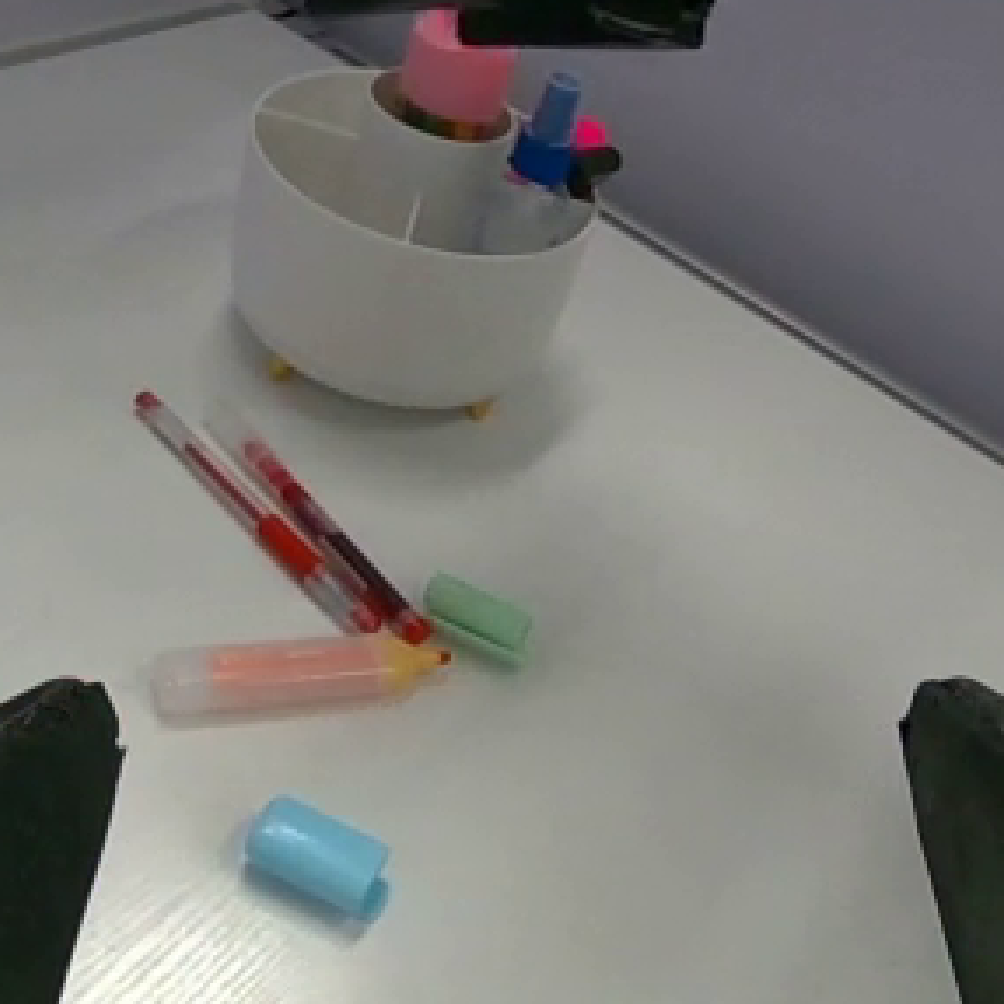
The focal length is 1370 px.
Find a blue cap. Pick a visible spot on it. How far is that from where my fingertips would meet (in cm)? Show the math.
Where the fingertips would meet: pixel (505, 704), depth: about 14.9 cm
Blue cap: pixel (543, 148), depth: about 57.6 cm
Ahead = object depth - fingertip depth = 57.6 - 14.9 = 42.7 cm
Right of the fingertips: about -0.1 cm
Down from the fingertips: about -18.7 cm
Distance = sqrt(ahead^2 + right^2 + down^2) = sqrt(42.7^2 + (-0.1)^2 + (-18.7)^2) = 46.6 cm
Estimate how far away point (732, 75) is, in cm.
76.8
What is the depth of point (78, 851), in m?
0.141
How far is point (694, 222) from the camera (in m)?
0.822
